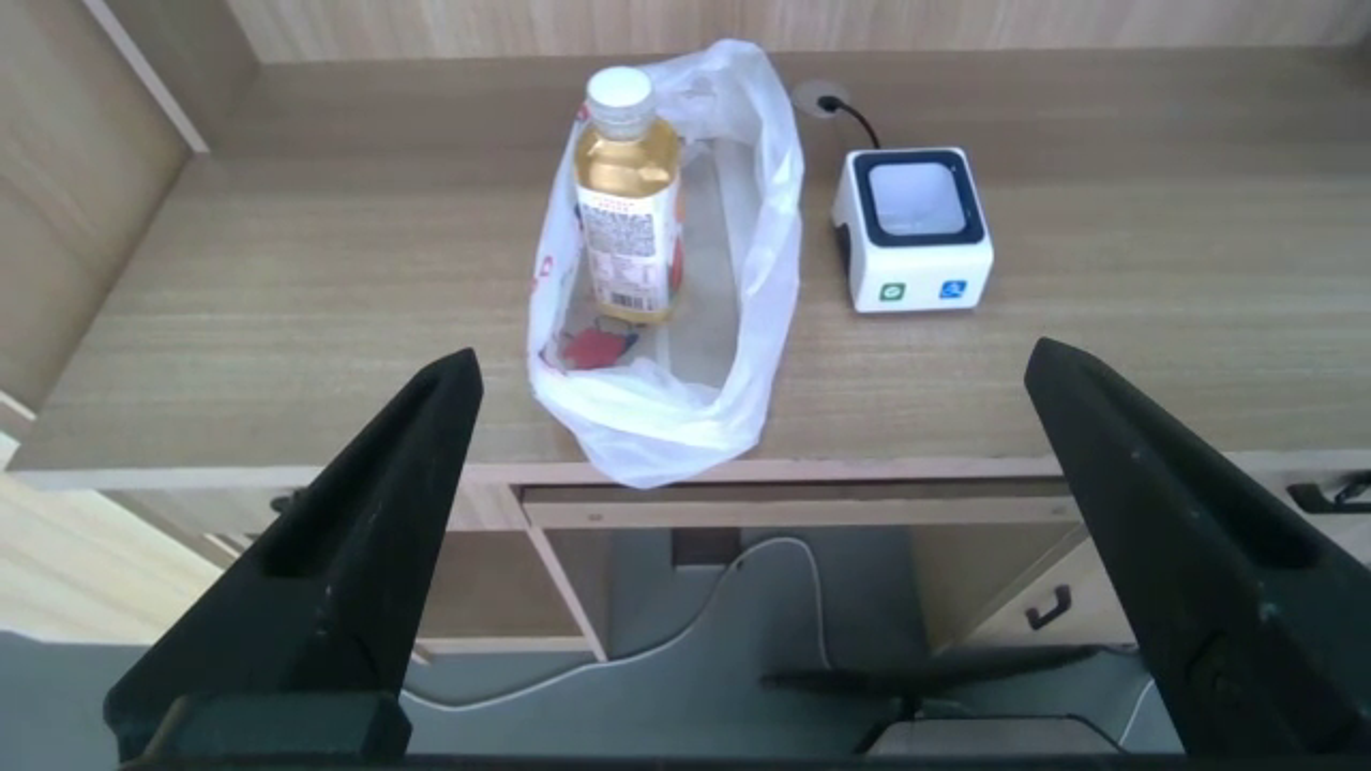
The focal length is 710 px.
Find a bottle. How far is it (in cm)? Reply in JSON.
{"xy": [626, 146], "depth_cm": 38.9}
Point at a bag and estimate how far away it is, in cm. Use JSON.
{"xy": [665, 410], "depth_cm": 37.1}
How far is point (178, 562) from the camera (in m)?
0.708
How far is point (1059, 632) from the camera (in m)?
0.928
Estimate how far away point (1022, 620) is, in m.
0.857
